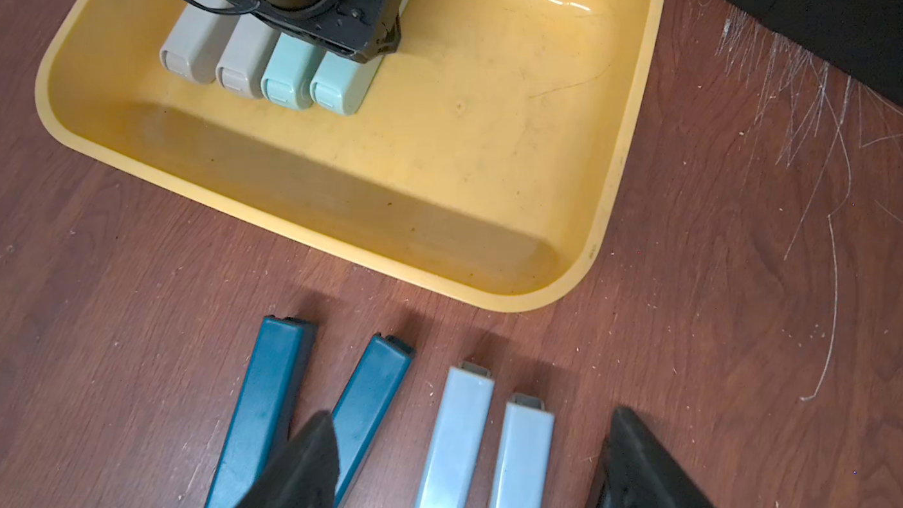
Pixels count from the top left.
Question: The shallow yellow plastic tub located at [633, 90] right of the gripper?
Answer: yes

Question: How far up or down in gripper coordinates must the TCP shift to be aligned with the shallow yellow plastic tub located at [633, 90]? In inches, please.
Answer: up: 1.0 in

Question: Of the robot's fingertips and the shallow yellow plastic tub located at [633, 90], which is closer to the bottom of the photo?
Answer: the robot's fingertips

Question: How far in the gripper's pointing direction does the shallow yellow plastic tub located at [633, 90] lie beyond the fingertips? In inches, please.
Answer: approximately 7.1 in

